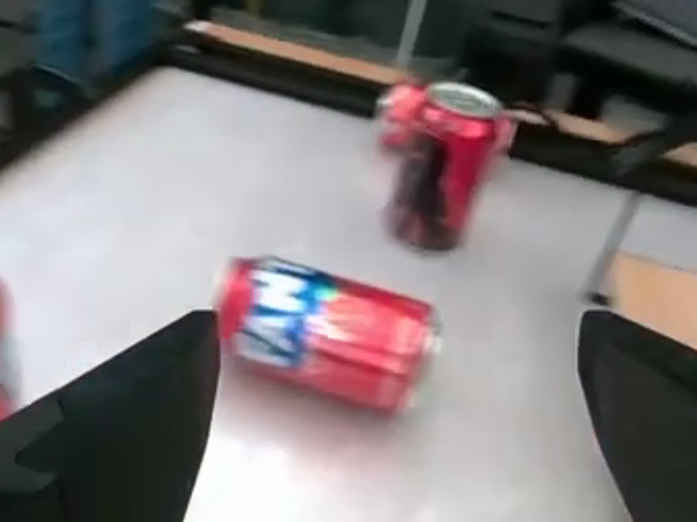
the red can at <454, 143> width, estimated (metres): 0.060
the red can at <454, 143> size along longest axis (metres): 0.127
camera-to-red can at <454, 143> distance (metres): 0.471
